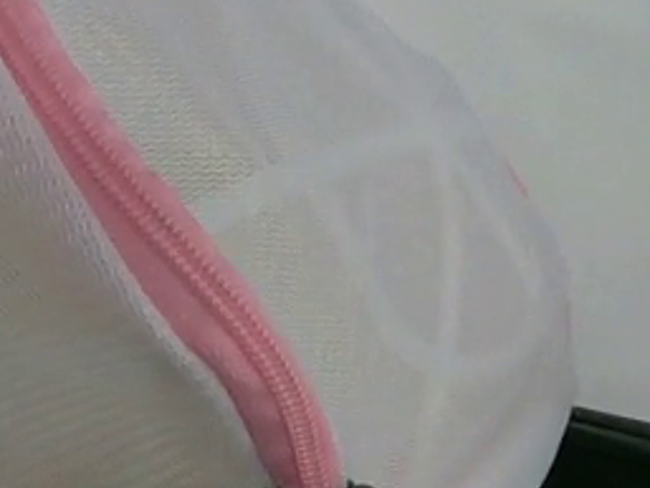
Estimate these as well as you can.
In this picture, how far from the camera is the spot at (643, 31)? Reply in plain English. Relative to the camera, the spot at (643, 31) sits at a depth of 20.5 in.
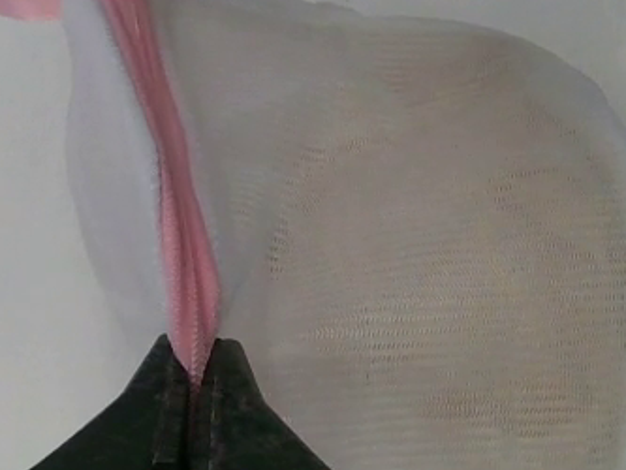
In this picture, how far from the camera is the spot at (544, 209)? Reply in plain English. Relative to the camera, the spot at (544, 209) sits at a depth of 11.3 in.
